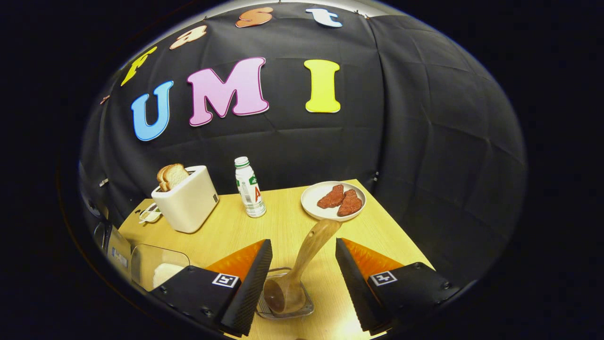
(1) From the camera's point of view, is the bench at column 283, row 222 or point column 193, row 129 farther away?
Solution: point column 193, row 129
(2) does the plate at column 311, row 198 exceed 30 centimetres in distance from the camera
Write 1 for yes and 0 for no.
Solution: 1
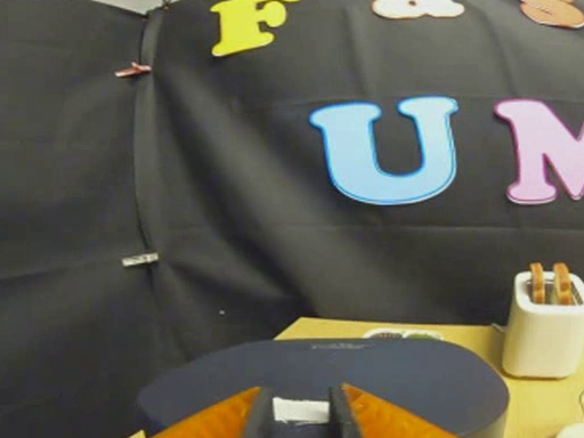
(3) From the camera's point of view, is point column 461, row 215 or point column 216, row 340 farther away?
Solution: point column 216, row 340
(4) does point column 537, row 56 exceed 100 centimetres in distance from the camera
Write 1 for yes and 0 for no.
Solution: 0
